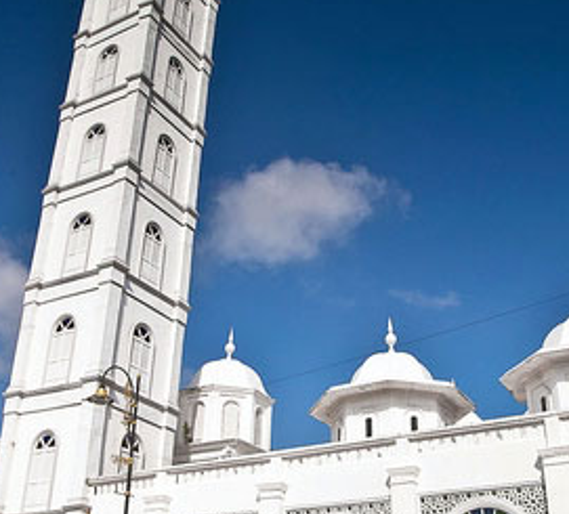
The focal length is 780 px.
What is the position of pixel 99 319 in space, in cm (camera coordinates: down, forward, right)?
(211, 2592, -600)

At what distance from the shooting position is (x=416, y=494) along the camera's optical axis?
17916 mm

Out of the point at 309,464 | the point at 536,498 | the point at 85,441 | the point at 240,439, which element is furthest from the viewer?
the point at 240,439

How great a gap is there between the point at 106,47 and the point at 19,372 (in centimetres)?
1390

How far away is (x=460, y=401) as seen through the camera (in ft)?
90.1

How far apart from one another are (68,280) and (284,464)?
1147cm

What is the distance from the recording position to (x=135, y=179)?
28551mm

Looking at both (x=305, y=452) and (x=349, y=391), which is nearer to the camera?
(x=305, y=452)

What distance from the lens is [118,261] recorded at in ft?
87.6

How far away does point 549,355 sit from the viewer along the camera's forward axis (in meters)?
24.2

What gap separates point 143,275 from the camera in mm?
28296

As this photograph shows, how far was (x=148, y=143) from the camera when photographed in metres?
30.3

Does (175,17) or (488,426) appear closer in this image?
(488,426)

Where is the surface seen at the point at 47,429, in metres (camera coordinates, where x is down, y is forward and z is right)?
(5.58, 25.31, -7.59)

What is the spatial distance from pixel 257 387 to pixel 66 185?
38.4 feet

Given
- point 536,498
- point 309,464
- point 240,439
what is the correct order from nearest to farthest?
point 536,498 < point 309,464 < point 240,439

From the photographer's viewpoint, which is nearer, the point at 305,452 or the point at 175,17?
the point at 305,452

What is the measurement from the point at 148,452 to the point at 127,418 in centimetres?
827

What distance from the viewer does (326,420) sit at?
2880 centimetres

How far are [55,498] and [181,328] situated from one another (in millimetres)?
7669

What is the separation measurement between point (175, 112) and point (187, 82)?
2.26 meters

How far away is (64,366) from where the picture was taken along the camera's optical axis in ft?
86.8

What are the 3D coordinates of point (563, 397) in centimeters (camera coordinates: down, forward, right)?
(438, 2363, 867)
